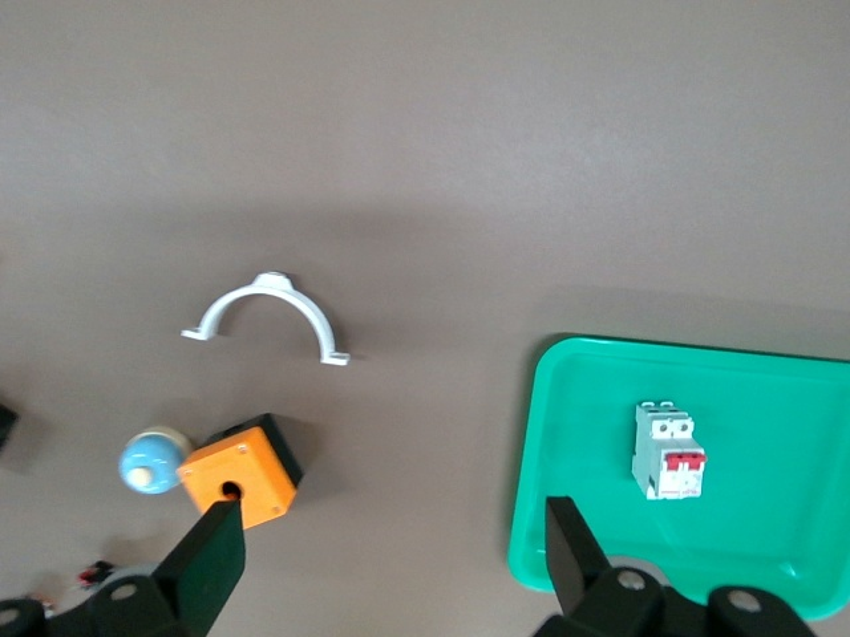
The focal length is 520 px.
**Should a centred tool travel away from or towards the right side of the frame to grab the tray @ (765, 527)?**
towards

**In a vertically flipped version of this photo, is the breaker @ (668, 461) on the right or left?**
right

